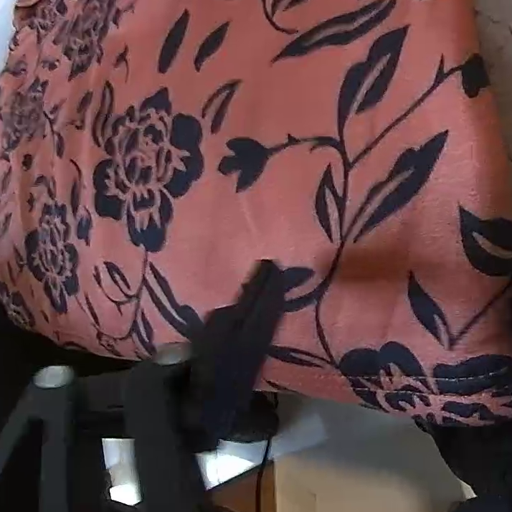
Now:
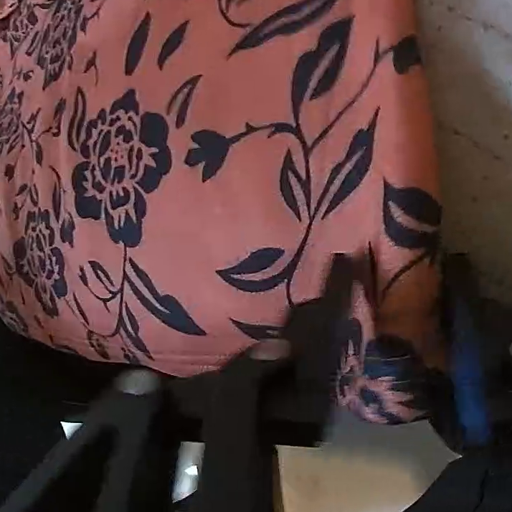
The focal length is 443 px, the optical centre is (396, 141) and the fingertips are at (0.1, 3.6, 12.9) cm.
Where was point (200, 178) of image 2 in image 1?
[234, 188]
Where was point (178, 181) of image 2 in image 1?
[208, 188]
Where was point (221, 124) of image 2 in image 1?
[260, 133]
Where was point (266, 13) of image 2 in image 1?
[315, 20]
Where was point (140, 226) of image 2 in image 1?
[163, 232]
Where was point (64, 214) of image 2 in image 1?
[82, 210]
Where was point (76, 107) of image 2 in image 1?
[103, 101]
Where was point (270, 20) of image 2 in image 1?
[320, 28]
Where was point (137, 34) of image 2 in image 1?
[173, 32]
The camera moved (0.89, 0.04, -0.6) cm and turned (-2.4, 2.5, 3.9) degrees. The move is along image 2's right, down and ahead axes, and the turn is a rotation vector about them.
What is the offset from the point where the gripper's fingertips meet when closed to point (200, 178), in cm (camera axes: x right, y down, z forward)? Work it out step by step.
In image 1: (234, 188)
Lens distortion: too large to triangulate
Estimated depth ≈ 13.4 cm
Right of the camera ≈ -6.4 cm
Down from the camera ≈ 1.2 cm
Offset = (right, down, depth) − fingertips = (-6.4, 1.2, 13.4) − (0.1, 3.6, 12.9) = (-6.5, -2.4, 0.5) cm
Between the fingers? no
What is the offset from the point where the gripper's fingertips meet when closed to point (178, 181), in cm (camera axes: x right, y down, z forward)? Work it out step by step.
In image 1: (208, 188)
Lens distortion: too large to triangulate
Estimated depth ≈ 13.8 cm
Right of the camera ≈ -7.5 cm
Down from the camera ≈ 1.4 cm
Offset = (right, down, depth) − fingertips = (-7.5, 1.4, 13.8) − (0.1, 3.6, 12.9) = (-7.6, -2.2, 0.9) cm
Between the fingers? no
